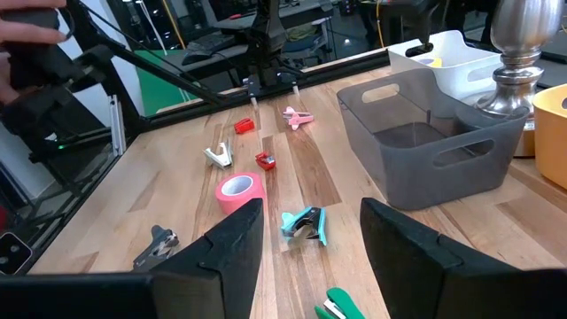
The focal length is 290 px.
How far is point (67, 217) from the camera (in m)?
0.46
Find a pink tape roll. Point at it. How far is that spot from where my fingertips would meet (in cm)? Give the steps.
Where the fingertips would meet: at (317, 208), depth ≈ 10.9 cm
Pink tape roll: at (241, 187), depth ≈ 38.4 cm
Ahead = object depth − fingertip depth = 38.4 − 10.9 = 27.5 cm
Right of the fingertips ≈ -7.5 cm
Down from the fingertips ≈ 1.9 cm
Distance = √(ahead² + right² + down²) = √(27.5² + (-7.5)² + 1.9²) = 28.6 cm
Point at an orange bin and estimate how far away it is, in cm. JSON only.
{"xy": [550, 111], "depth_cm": 24.7}
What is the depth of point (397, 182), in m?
0.28
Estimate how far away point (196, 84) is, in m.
0.71
